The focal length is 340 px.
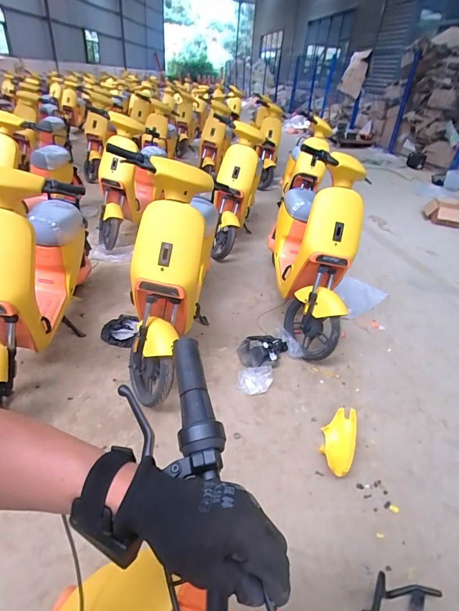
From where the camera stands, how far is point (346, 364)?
6.443 ft

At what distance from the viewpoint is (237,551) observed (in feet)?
0.878

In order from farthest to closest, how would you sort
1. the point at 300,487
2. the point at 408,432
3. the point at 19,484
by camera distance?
the point at 408,432 > the point at 300,487 > the point at 19,484

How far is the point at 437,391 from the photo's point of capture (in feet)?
5.875

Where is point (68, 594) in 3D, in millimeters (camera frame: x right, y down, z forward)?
(-283, 509, 595)

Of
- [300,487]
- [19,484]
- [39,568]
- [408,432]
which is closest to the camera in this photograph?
[19,484]

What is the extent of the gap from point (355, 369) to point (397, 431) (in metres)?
0.393

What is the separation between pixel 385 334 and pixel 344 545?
4.421 feet

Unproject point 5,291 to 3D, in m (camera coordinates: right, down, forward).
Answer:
(-0.900, -0.055, 1.364)

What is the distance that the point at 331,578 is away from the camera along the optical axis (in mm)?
1134

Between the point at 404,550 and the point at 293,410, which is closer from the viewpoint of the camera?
the point at 404,550

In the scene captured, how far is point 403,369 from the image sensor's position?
1939mm

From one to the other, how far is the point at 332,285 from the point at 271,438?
908 mm

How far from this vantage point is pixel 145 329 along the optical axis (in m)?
1.553

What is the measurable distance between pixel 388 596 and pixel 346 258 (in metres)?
1.393

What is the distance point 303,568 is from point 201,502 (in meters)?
1.176

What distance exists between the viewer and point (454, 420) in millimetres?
1659

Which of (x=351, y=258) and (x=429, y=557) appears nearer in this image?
(x=429, y=557)

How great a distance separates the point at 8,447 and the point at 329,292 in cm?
175.0

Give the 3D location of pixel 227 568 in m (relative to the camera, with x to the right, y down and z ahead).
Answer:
(-0.002, 0.214, 0.275)

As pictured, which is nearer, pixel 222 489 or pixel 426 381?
pixel 222 489

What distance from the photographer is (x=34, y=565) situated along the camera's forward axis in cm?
113.4

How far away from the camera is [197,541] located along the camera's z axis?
0.270 metres
